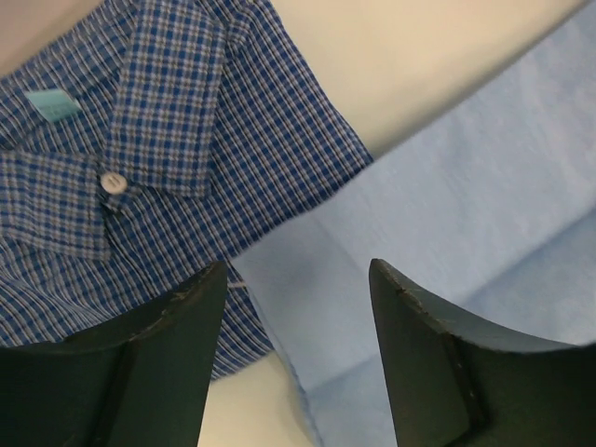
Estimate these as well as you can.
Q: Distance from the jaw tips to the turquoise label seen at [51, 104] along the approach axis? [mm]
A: 91
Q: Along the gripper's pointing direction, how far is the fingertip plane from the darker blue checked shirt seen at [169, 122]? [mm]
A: 78
